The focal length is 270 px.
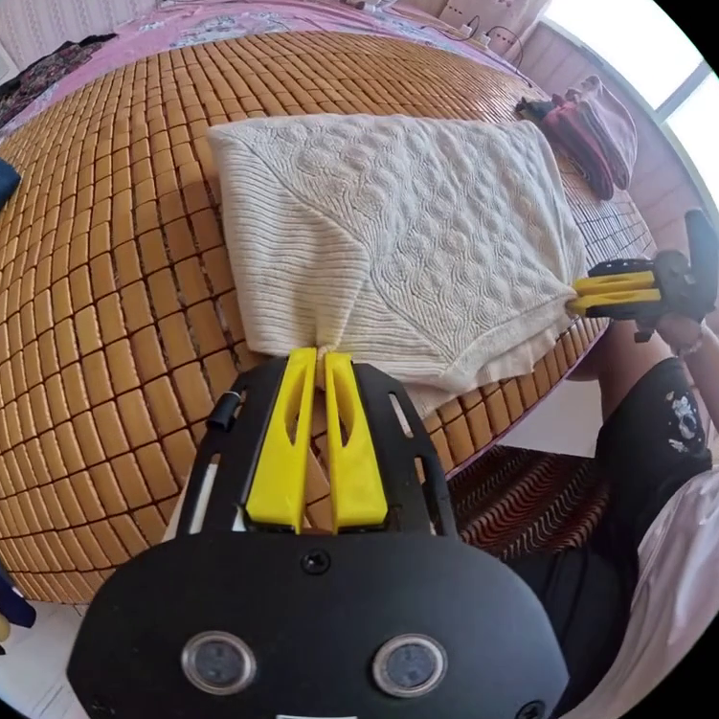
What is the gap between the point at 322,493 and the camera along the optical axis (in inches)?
7.83

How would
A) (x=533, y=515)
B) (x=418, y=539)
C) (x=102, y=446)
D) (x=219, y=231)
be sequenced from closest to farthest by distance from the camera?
(x=418, y=539) → (x=102, y=446) → (x=219, y=231) → (x=533, y=515)

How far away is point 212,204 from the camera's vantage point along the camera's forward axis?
21.4cm

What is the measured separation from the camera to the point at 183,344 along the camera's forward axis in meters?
0.189

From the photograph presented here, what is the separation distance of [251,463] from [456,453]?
0.728 feet

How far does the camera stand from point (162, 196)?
201 millimetres

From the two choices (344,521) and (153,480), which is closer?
(344,521)

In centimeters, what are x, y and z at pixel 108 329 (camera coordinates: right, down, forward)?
(-21.9, -2.5, 17.0)

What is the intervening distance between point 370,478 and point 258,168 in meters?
0.236

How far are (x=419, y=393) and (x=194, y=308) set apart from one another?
0.205m

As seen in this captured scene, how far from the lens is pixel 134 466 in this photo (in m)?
0.160

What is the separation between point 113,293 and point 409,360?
10.80 inches

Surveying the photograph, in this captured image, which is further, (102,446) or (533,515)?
(533,515)

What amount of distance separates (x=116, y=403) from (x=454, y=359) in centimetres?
29.5

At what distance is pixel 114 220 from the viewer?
182 mm

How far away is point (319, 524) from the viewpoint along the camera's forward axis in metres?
0.196

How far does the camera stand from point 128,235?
0.606ft

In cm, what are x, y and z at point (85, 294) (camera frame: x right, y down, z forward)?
(-25.6, -6.1, 16.4)

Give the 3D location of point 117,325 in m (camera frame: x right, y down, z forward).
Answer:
(-0.210, -0.028, 0.173)

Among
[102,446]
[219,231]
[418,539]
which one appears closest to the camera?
[418,539]

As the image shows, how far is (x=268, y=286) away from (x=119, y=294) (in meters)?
0.151

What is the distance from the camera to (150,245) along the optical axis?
19.1 cm

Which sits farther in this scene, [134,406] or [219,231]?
[219,231]
